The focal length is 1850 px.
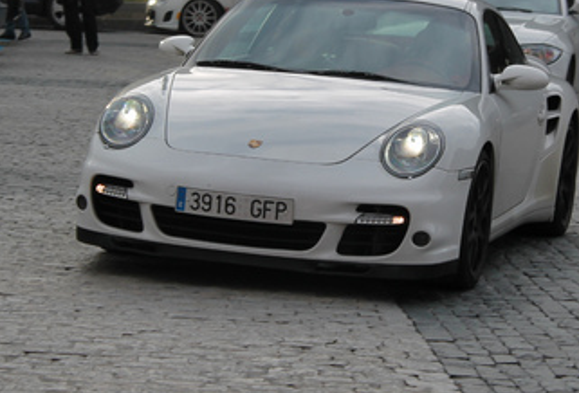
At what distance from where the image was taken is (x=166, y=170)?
7.73 metres

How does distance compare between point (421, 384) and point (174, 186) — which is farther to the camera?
point (174, 186)

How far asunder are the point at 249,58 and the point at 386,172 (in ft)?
4.75

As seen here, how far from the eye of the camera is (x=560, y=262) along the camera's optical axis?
931 cm

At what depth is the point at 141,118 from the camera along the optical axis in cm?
805

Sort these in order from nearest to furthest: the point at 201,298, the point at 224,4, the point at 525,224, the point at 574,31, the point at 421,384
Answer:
1. the point at 421,384
2. the point at 201,298
3. the point at 525,224
4. the point at 574,31
5. the point at 224,4

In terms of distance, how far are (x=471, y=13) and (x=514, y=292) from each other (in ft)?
5.21

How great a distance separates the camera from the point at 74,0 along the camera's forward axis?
21875mm

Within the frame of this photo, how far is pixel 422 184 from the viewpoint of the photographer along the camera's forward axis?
770 cm

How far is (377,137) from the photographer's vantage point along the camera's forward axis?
25.7ft

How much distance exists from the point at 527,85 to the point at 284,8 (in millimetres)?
1291

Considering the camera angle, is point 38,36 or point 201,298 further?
point 38,36

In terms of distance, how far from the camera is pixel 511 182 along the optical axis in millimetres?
8984

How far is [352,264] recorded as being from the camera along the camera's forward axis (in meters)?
7.67

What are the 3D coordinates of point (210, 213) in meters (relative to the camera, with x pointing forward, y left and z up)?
(7.66, 0.33, -0.07)

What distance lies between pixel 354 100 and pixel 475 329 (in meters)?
1.32

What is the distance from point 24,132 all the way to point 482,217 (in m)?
6.20

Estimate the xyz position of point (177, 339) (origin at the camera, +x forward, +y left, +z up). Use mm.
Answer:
(6735, 409, -524)

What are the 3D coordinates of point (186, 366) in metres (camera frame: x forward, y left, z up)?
(6.29, 0.35, -0.58)

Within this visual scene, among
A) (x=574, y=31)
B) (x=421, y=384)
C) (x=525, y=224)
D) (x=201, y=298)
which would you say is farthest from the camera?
(x=574, y=31)

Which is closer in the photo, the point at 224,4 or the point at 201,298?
the point at 201,298

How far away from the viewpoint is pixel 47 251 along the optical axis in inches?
338

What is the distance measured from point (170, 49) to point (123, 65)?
37.7 ft
